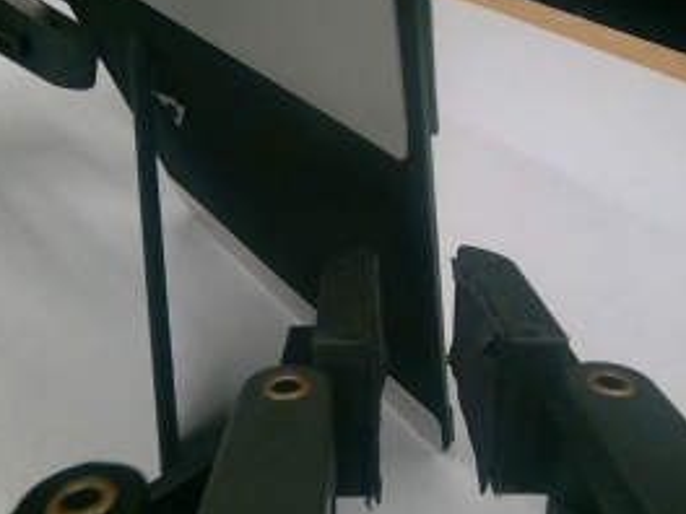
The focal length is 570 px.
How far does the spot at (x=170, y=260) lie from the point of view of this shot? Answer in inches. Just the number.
9.6
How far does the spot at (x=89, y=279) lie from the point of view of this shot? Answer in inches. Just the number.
9.3
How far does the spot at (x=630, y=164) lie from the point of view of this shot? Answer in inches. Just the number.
11.6
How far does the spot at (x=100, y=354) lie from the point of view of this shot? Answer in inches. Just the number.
8.2
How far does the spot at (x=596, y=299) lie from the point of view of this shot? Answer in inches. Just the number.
9.0
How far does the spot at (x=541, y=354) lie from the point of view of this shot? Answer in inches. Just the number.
2.8
